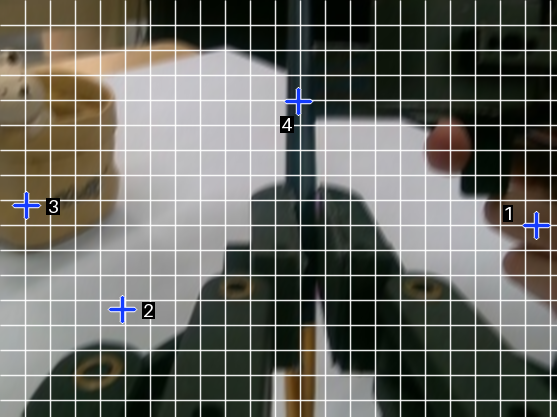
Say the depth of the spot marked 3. approx. 217 mm
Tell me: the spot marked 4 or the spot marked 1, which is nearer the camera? the spot marked 4
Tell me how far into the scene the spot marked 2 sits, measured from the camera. approx. 219 mm
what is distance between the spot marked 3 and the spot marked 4 approx. 183 mm
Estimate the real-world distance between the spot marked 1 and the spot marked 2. approx. 190 mm
